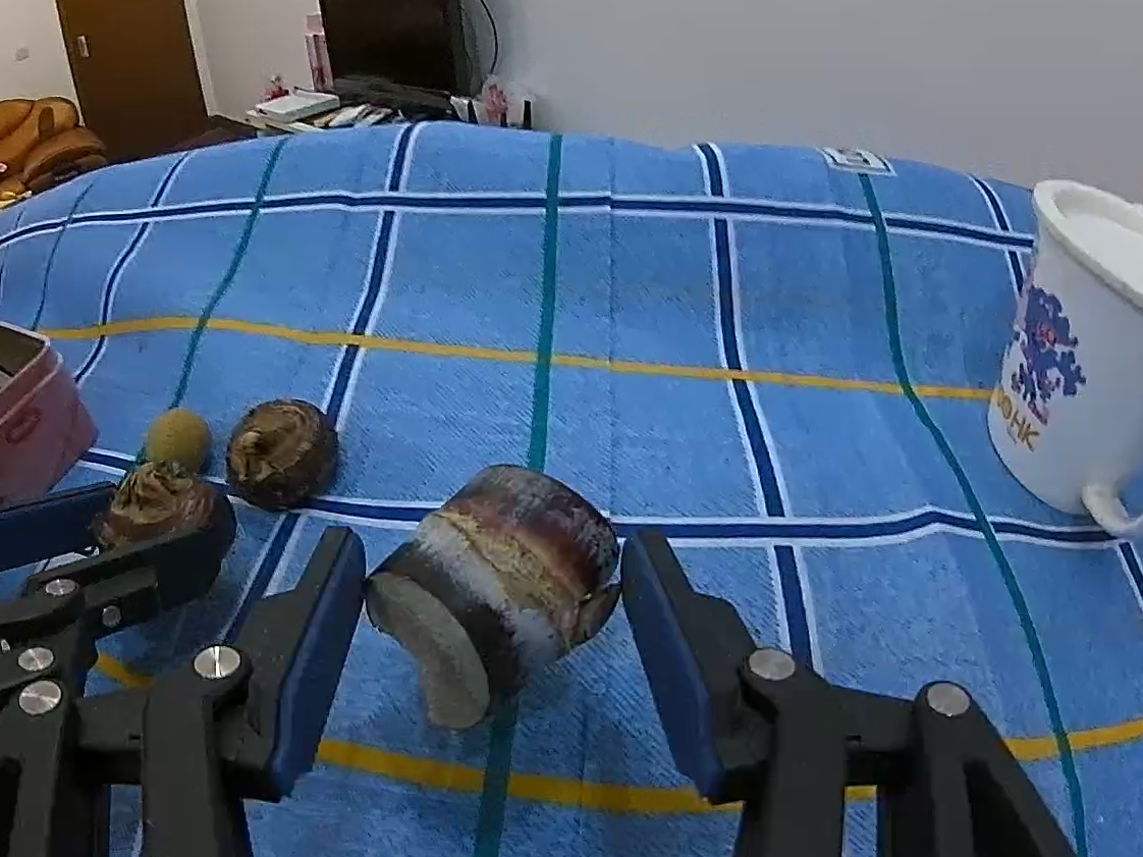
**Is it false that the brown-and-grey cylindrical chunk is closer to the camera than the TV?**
No

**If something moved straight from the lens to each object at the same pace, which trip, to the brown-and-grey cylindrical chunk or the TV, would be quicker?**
The brown-and-grey cylindrical chunk

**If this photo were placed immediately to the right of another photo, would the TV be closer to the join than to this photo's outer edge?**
Yes

